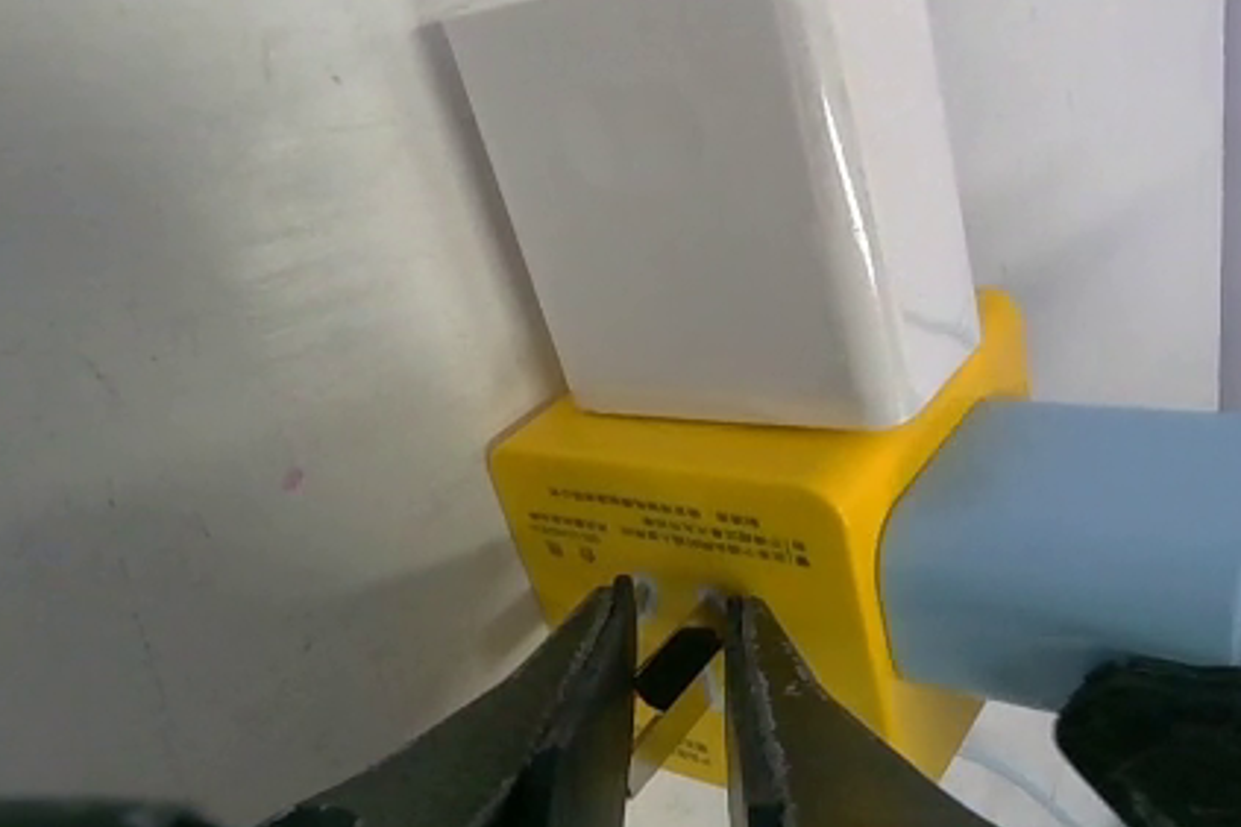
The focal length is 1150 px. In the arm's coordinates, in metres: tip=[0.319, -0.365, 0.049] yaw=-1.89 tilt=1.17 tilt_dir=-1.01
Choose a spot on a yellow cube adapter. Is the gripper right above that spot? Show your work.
Yellow cube adapter: pixel (702, 544)
Spot straight below the gripper: (485, 586)
Gap right in the picture: about 0.004 m
Gap up in the picture: about 0.009 m
Picture right, in the arm's axes = (cos(yaw), sin(yaw)) = (cos(-1.89), sin(-1.89)) = (-0.314, -0.949)
Picture up, in the arm's axes = (-sin(yaw), cos(yaw)) = (0.949, -0.314)
Move = gap right * picture right + gap up * picture up = 0.004 * (-0.314, -0.949) + 0.009 * (0.949, -0.314) = (0.007, -0.007) m
Target = tip + move = (0.319, -0.365) + (0.007, -0.007) = (0.326, -0.372) m
Distance to move = sqrt(0.007^2 + (-0.007)^2) = 0.010 m
Lined up (within 0.02 m)? 0.010 < 0.02, so yes
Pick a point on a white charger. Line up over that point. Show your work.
White charger: pixel (714, 165)
Spot straight below the gripper: (485, 586)
Gap right in the picture: about -0.008 m (measured in the arm's xy plane; from this camera angle, the point appears right of the landing spot)
Gap up in the picture: about 0.055 m
Picture right, in the arm's axes = (cos(yaw), sin(yaw)) = (cos(-1.89), sin(-1.89)) = (-0.314, -0.949)
Picture up, in the arm's axes = (-sin(yaw), cos(yaw)) = (0.949, -0.314)
Move = gap right * picture right + gap up * picture up = -0.008 * (-0.314, -0.949) + 0.055 * (0.949, -0.314) = (0.055, -0.010) m
Target = tip + move = (0.319, -0.365) + (0.055, -0.010) = (0.374, -0.375) m
Distance to move = sqrt(0.055^2 + (-0.010)^2) = 0.056 m
Lined up before moving (within 0.02 m)? 0.056 >= 0.02, so no
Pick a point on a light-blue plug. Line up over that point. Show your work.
Light-blue plug: pixel (1095, 544)
Spot straight below the gripper: (485, 586)
Gap right in the picture: about 0.013 m
Gap up in the picture: about 0.013 m
Picture right, in the arm's axes = (cos(yaw), sin(yaw)) = (cos(-1.89), sin(-1.89)) = (-0.314, -0.949)
Picture up, in the arm's axes = (-sin(yaw), cos(yaw)) = (0.949, -0.314)
Move = gap right * picture right + gap up * picture up = 0.013 * (-0.314, -0.949) + 0.013 * (0.949, -0.314) = (0.008, -0.016) m
Target = tip + move = (0.319, -0.365) + (0.008, -0.016) = (0.327, -0.381) m
Distance to move = sqrt(0.008^2 + (-0.016)^2) = 0.018 m
Lined up before moving (within 0.02 m)? 0.018 < 0.02, so yes
